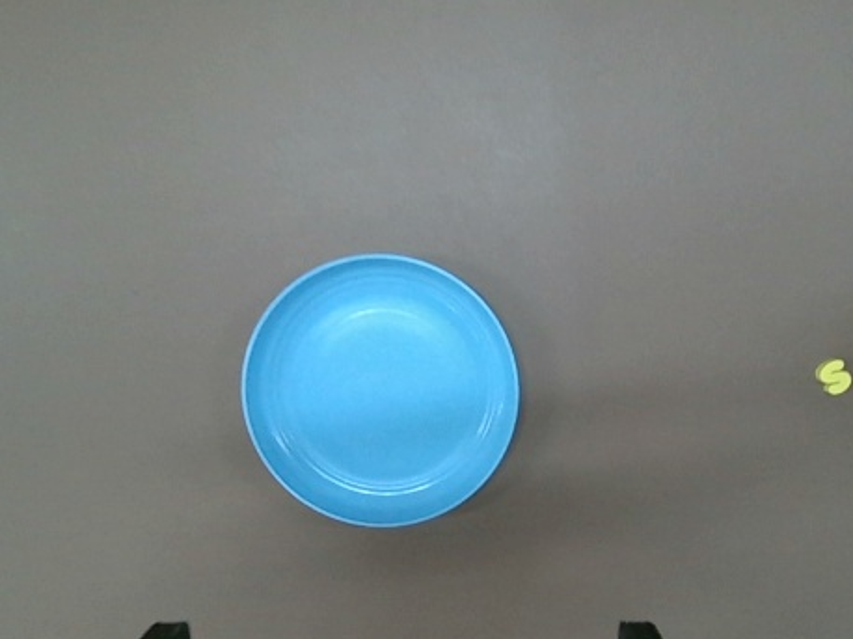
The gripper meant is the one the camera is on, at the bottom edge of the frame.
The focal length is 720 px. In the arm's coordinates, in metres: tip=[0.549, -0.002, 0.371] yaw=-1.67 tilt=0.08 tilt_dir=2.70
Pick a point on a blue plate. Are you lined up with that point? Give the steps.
Blue plate: at (379, 388)
Going straight down, the gripper lands at: (453, 365)
Offset right in the image ≈ -0.055 m
Offset up in the image ≈ -0.016 m
Image right, in the arm's axes = (cos(yaw), sin(yaw)) = (cos(-1.67), sin(-1.67)) = (-0.099, -0.995)
Image up, in the arm's axes = (-sin(yaw), cos(yaw)) = (0.995, -0.099)
Move = offset right × image right + offset up × image up = -0.055 × (-0.099, -0.995) + (-0.016) × (0.995, -0.099) = (-0.010, 0.056) m
New position = tip + move = (0.549, -0.002) + (-0.010, 0.056) = (0.539, 0.054) m
Length of the move = √((-0.010)² + 0.056²) = 0.057 m
Lined up (within 0.02 m)? 0.057 ≥ 0.02, so no
